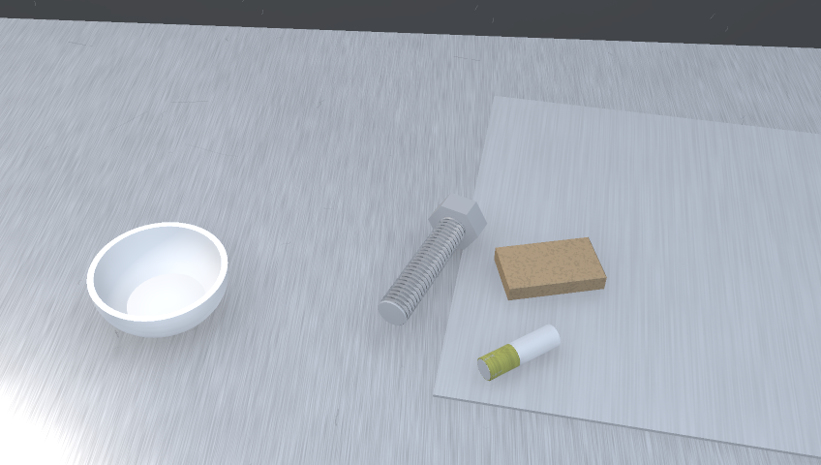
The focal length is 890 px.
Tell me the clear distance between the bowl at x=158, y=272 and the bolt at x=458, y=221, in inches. 3.6 inches.
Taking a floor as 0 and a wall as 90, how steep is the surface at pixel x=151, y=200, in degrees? 0 deg.
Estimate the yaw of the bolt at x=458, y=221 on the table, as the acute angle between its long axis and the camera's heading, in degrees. 27 deg.
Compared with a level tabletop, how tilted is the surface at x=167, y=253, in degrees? 58 deg.
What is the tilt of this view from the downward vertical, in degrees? 46 deg.
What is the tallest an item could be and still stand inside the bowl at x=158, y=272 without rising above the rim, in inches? 1.1 inches.
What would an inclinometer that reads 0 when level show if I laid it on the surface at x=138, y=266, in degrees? 52 deg.
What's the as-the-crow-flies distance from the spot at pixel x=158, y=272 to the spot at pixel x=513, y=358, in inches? 9.1 inches.
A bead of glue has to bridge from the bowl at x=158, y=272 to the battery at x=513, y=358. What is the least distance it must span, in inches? 6.1 inches.
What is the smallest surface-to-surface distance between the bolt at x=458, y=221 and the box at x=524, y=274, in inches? 0.5 inches.
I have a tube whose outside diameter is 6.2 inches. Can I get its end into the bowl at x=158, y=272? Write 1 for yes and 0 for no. 0
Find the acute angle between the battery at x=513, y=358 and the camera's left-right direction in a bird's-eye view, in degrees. 31 deg.
